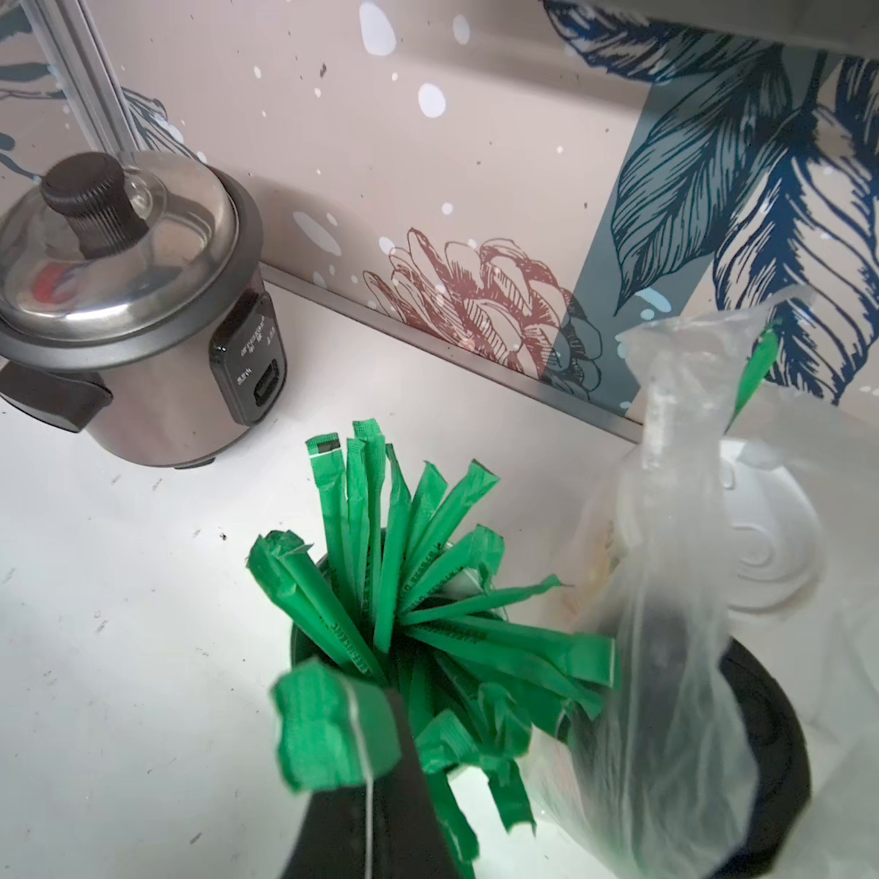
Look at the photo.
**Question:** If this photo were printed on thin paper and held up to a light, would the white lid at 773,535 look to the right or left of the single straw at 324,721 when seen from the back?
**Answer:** Left.

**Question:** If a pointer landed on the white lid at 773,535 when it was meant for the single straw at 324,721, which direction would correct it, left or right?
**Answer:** Left.

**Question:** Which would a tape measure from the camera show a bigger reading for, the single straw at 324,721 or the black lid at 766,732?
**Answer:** The black lid.

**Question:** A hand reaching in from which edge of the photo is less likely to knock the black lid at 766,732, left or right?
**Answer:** Left.

